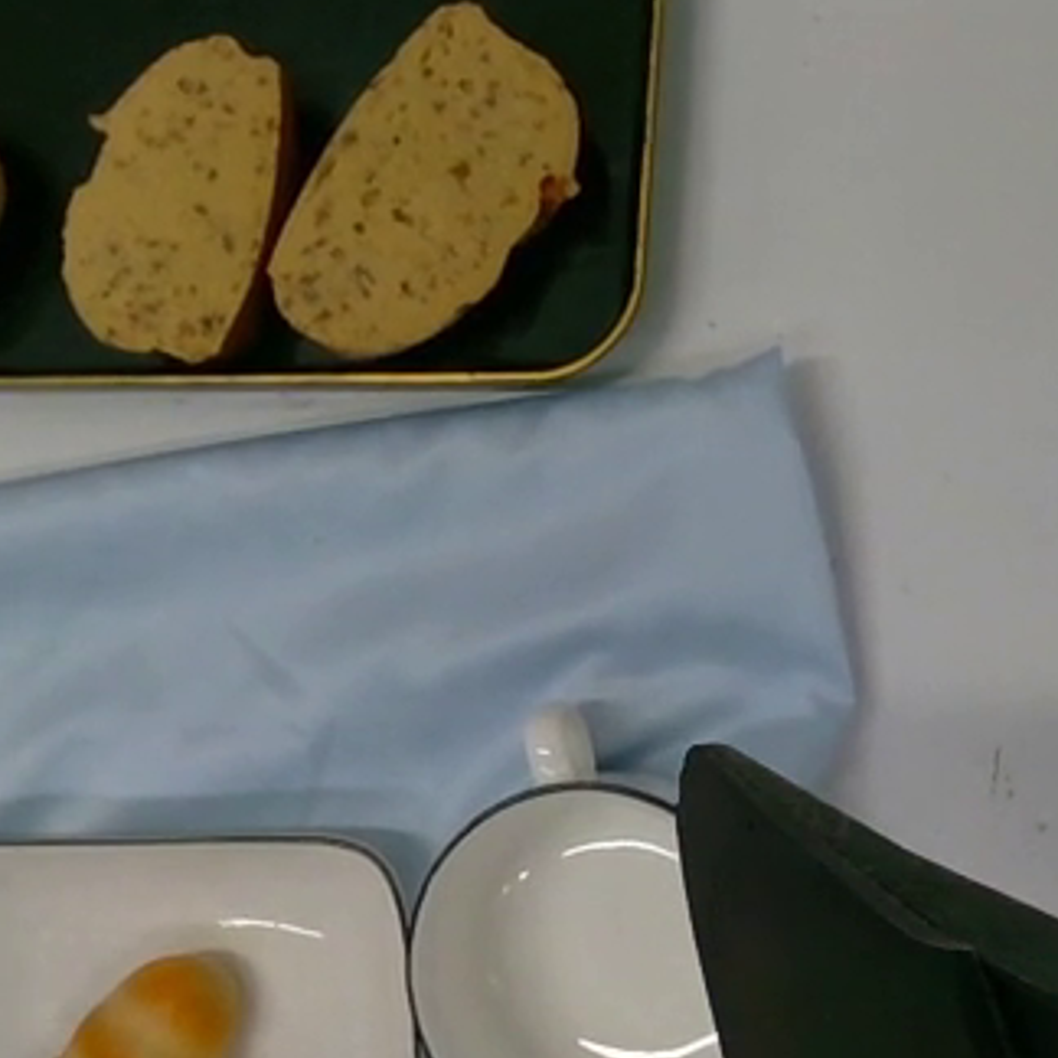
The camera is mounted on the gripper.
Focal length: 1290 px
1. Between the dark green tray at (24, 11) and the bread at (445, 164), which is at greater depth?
Farther: the dark green tray
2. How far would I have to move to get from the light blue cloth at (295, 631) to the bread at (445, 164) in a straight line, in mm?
Close to 157 millimetres.
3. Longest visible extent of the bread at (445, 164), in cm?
Looks like 11.0 centimetres.
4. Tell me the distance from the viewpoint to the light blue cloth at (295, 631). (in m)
Approximately 0.430 metres.
